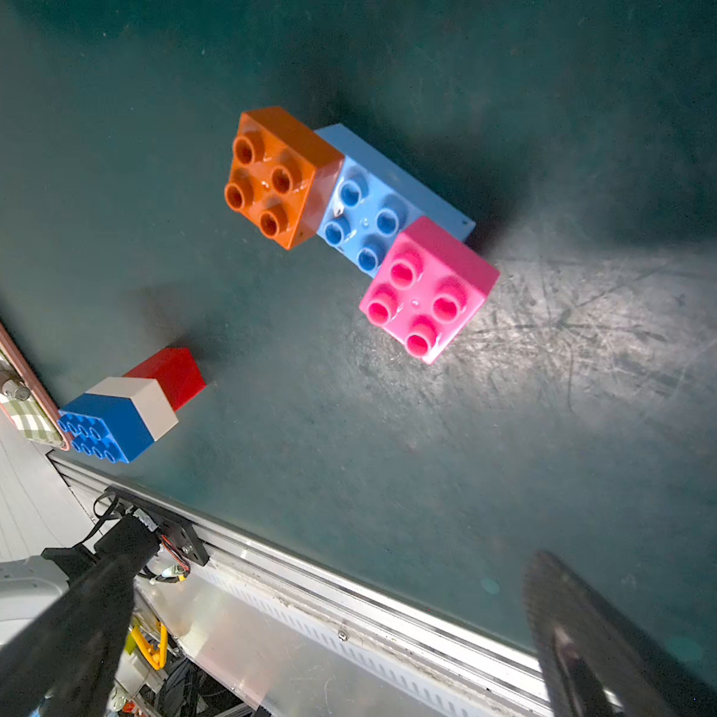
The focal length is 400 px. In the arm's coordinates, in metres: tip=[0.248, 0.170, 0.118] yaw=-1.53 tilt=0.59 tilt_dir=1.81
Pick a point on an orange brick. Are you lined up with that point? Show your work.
Orange brick: pixel (282, 173)
Going straight down, the gripper lands at: (460, 352)
Error right in the picture ≈ -0.059 m
Error up in the picture ≈ 0.068 m
Picture right, in the arm's axes = (cos(yaw), sin(yaw)) = (cos(-1.53), sin(-1.53)) = (0.041, -0.999)
Picture up, in the arm's axes = (-sin(yaw), cos(yaw)) = (0.999, 0.041)
Move = error right × picture right + error up × picture up = -0.059 × (0.041, -0.999) + 0.068 × (0.999, 0.041) = (0.066, 0.062) m
New position = tip + move = (0.248, 0.170) + (0.066, 0.062) = (0.314, 0.232) m
Distance to move = √(0.066² + 0.062²) = 0.091 m
Lined up (within 0.02 m)? 0.091 ≥ 0.02, so no
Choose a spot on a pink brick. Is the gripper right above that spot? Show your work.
Pink brick: pixel (429, 289)
Going straight down, the gripper lands at: (460, 352)
Error right in the picture ≈ -0.006 m
Error up in the picture ≈ 0.041 m
Picture right, in the arm's axes = (cos(yaw), sin(yaw)) = (cos(-1.53), sin(-1.53)) = (0.041, -0.999)
Picture up, in the arm's axes = (-sin(yaw), cos(yaw)) = (0.999, 0.041)
Move = error right × picture right + error up × picture up = -0.006 × (0.041, -0.999) + 0.041 × (0.999, 0.041) = (0.041, 0.008) m
New position = tip + move = (0.248, 0.170) + (0.041, 0.008) = (0.289, 0.178) m
Distance to move = √(0.041² + 0.008²) = 0.042 m
Lined up (within 0.02 m)? 0.042 ≥ 0.02, so no
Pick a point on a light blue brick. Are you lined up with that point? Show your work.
Light blue brick: pixel (382, 206)
Going straight down, the gripper lands at: (460, 352)
Error right in the picture ≈ -0.033 m
Error up in the picture ≈ 0.057 m
Picture right, in the arm's axes = (cos(yaw), sin(yaw)) = (cos(-1.53), sin(-1.53)) = (0.041, -0.999)
Picture up, in the arm's axes = (-sin(yaw), cos(yaw)) = (0.999, 0.041)
Move = error right × picture right + error up × picture up = -0.033 × (0.041, -0.999) + 0.057 × (0.999, 0.041) = (0.056, 0.035) m
New position = tip + move = (0.248, 0.170) + (0.056, 0.035) = (0.304, 0.205) m
Distance to move = √(0.056² + 0.035²) = 0.066 m
Lined up (within 0.02 m)? 0.066 ≥ 0.02, so no
